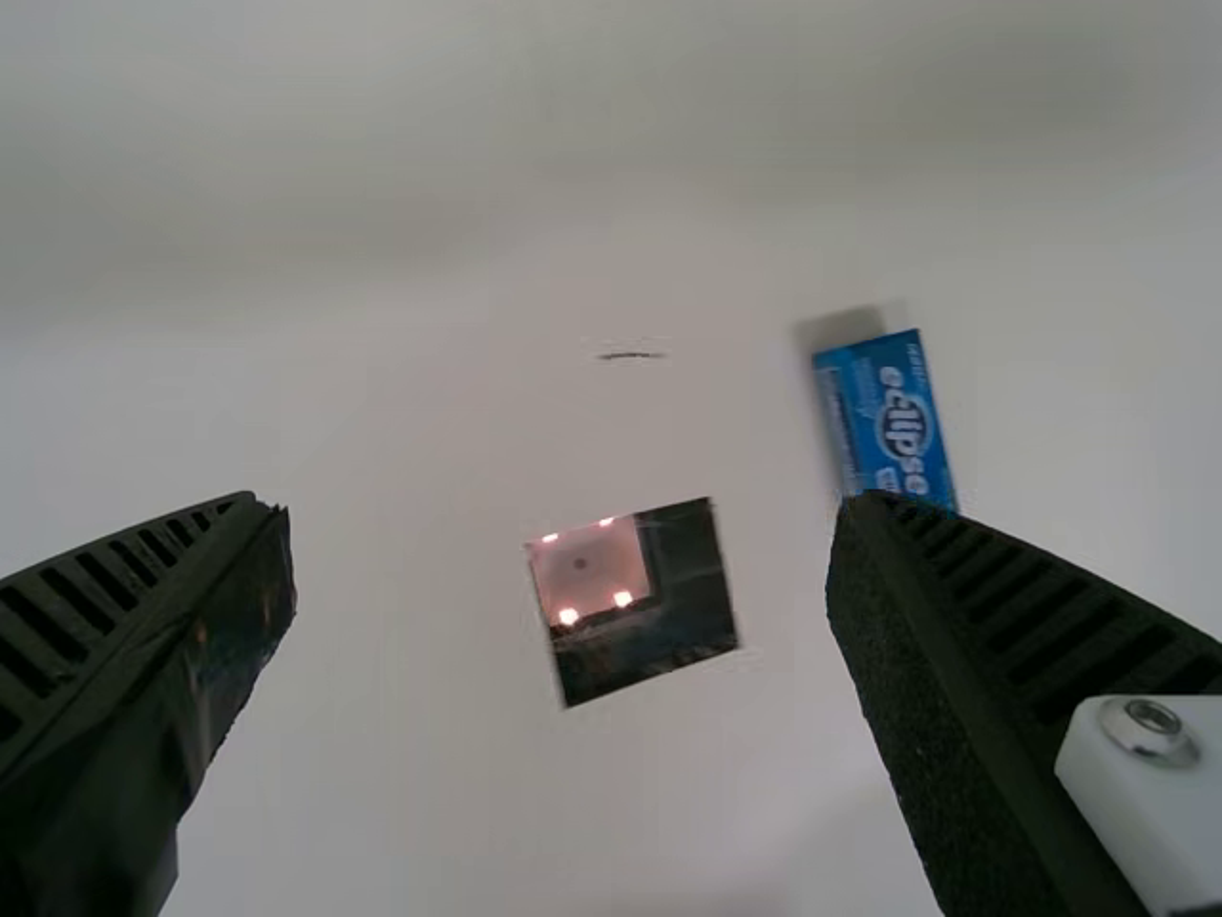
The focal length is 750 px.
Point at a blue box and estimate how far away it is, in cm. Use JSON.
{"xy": [875, 390], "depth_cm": 26.4}
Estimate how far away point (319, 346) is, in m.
0.234
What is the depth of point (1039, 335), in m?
0.316
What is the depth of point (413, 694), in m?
0.244
